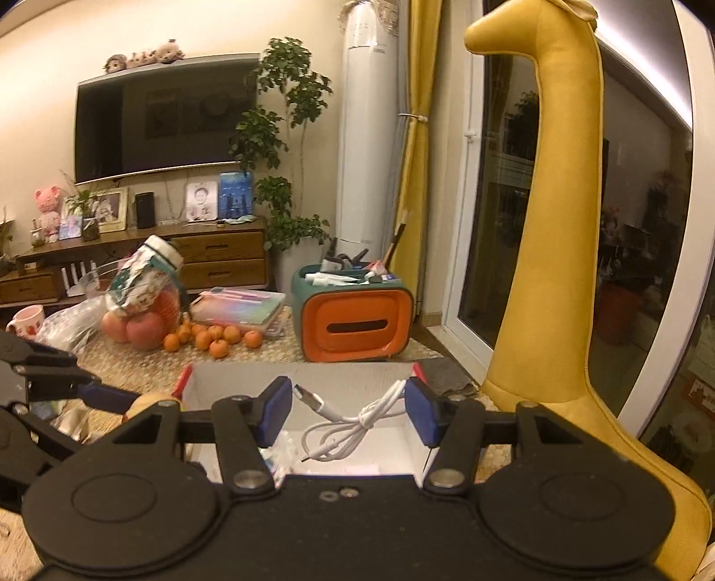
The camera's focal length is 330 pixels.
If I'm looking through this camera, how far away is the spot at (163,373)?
About 50.3 centimeters
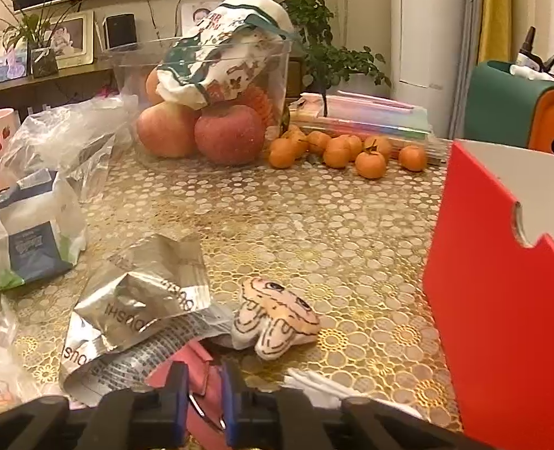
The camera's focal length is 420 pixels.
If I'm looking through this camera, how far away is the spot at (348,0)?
About 155.4 centimeters
